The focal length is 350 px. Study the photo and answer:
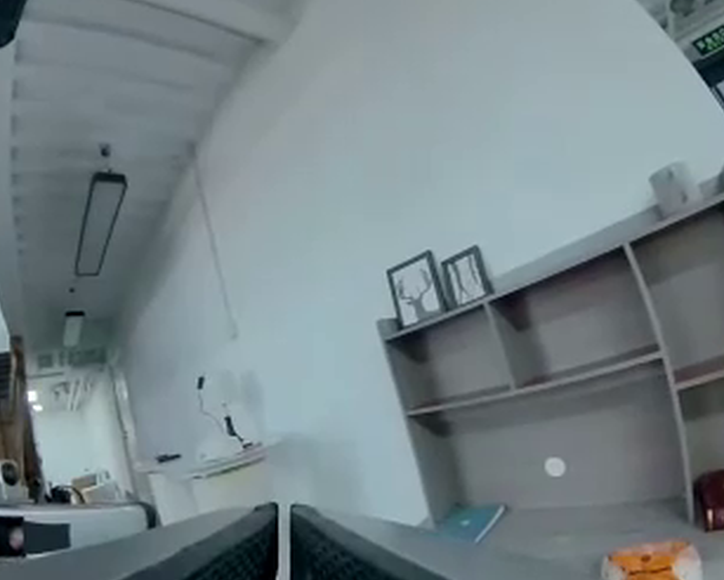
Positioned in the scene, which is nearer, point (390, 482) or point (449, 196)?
point (449, 196)

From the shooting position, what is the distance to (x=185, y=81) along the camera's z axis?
1.649 meters

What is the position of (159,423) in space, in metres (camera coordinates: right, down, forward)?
(-1.806, 1.186, 2.719)

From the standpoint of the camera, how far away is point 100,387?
11.859 feet

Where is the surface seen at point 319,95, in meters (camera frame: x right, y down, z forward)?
(-0.144, -0.768, 1.340)

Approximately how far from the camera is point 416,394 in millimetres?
989

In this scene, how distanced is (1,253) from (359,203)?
2.677 meters

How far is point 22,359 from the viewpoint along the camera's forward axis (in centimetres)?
284.9

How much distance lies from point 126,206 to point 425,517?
2.705 metres

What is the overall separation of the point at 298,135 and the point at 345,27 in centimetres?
46.1

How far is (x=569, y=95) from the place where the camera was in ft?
2.589

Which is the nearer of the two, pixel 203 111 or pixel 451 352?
pixel 451 352

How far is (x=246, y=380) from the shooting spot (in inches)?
67.04

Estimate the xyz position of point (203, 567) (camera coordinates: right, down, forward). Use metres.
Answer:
(-0.031, 0.059, 0.057)

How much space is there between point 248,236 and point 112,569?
1731mm

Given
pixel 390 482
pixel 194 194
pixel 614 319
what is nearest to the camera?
pixel 614 319

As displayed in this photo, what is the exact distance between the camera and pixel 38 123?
137.3cm

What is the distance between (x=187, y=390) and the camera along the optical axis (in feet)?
7.367

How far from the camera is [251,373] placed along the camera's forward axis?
1.673 metres

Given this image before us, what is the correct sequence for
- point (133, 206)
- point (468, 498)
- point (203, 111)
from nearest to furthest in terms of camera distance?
1. point (468, 498)
2. point (203, 111)
3. point (133, 206)

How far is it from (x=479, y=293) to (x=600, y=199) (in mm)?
359

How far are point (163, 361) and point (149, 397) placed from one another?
2.273ft

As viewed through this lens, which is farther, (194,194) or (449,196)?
(194,194)
